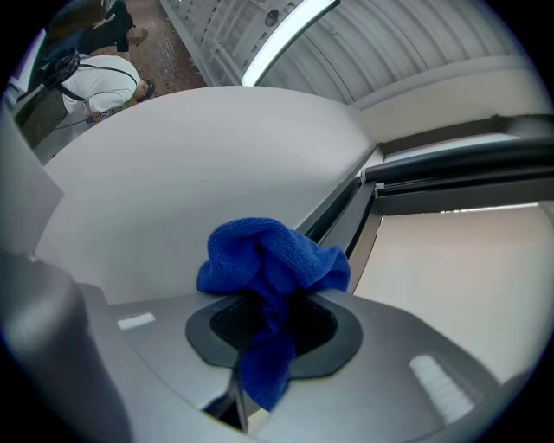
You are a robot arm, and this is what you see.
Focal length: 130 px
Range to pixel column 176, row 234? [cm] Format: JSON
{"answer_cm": 12.2}

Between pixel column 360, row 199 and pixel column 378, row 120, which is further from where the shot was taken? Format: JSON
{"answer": "pixel column 378, row 120"}

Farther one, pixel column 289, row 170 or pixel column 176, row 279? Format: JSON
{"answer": "pixel column 289, row 170"}

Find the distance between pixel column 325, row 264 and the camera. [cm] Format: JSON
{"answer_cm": 8.3}

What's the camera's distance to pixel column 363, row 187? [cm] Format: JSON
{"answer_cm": 22.2}

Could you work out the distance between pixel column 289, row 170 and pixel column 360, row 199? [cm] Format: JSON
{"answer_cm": 13.0}

